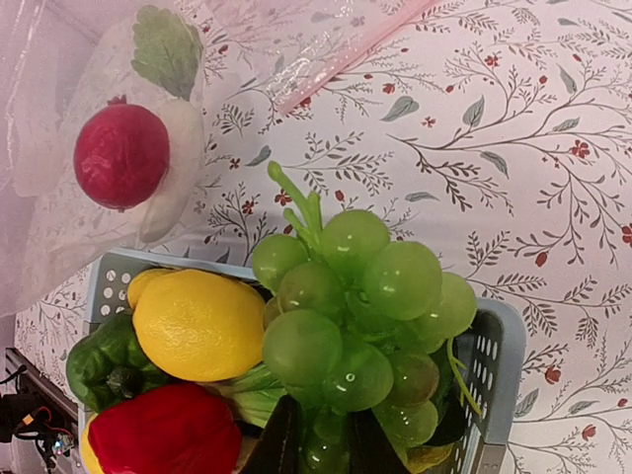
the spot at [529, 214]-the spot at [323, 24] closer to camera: The spot at [529, 214]
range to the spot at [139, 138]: 197 mm
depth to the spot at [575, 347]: 171 mm
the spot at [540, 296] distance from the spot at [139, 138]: 288 mm
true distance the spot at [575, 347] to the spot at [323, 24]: 372 mm
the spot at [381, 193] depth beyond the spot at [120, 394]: 80 mm
